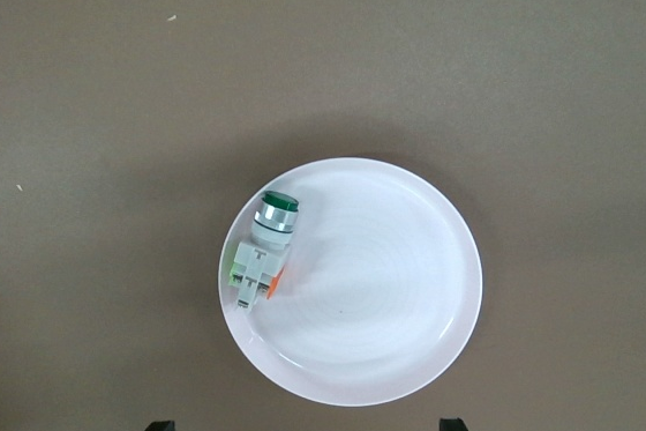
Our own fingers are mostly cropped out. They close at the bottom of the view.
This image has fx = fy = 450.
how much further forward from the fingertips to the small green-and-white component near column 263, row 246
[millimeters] 136 mm
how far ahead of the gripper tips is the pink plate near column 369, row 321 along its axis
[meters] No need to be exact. 0.17 m
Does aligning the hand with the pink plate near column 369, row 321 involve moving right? yes
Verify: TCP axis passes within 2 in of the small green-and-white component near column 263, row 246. no
